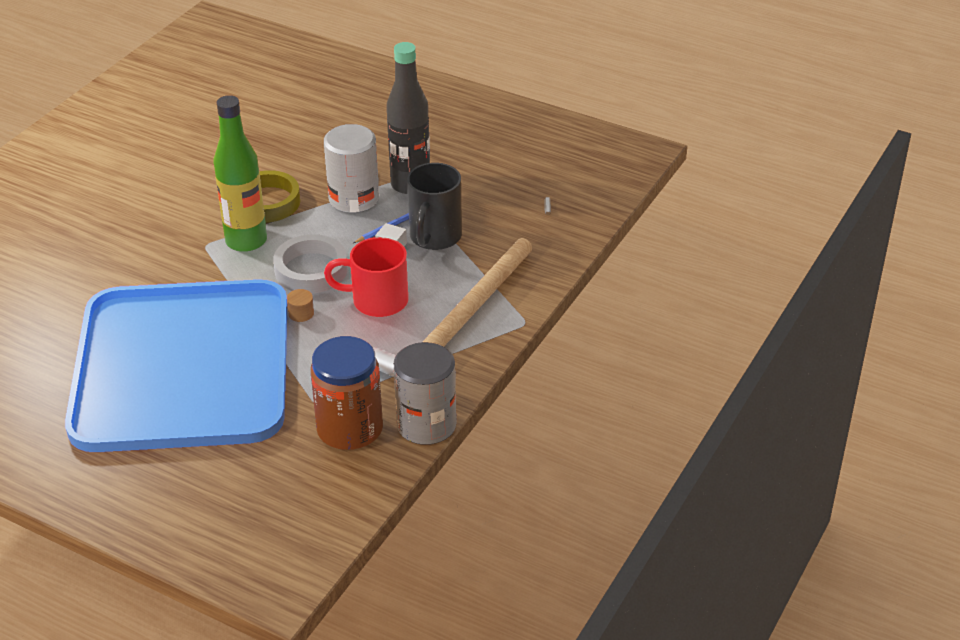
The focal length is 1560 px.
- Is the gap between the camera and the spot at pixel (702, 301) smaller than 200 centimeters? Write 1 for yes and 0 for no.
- 0
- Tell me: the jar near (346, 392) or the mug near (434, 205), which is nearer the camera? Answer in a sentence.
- The jar is the nearer one.
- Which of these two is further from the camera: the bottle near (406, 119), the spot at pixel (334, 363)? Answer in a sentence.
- The more distant is the bottle near (406, 119).
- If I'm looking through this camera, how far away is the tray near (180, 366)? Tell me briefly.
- Roughly 202 centimeters.
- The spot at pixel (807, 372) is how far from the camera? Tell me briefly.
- 208 centimeters.
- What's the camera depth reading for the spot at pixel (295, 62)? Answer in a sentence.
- It's about 258 centimeters away.
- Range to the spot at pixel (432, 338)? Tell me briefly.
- About 202 centimeters from the camera.
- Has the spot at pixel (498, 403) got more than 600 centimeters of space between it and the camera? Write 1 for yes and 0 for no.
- 0
